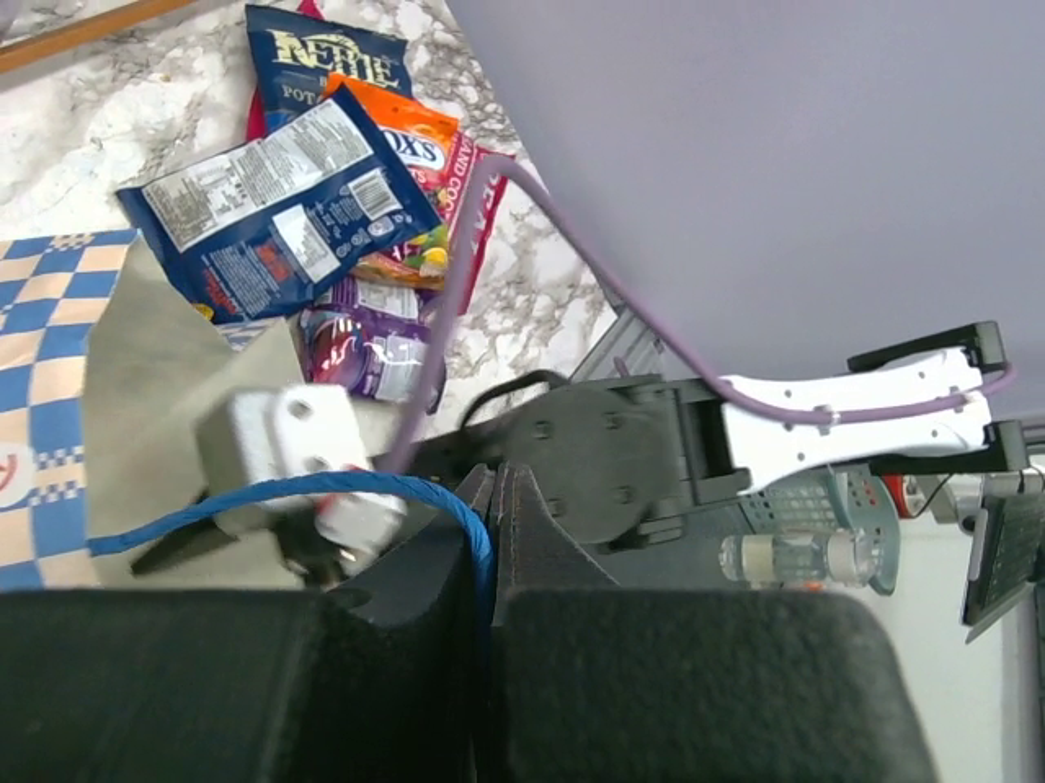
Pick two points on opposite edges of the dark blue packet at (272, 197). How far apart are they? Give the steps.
Actual size ≈ 11.7 cm
Endpoints: (241, 146), (327, 288)
Size in the image = √((327 - 241)² + (288 - 146)²) = 166 px
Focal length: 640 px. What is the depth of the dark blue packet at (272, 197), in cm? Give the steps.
Distance from the camera = focal length × actual size / size in the image = 640 × 11.7 / 166 = 45.1 cm
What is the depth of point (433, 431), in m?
0.623
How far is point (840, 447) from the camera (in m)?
0.340
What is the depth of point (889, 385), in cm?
35.7
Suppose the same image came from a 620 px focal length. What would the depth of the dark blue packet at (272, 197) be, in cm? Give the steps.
Distance from the camera = focal length × actual size / size in the image = 620 × 11.7 / 166 = 43.7 cm
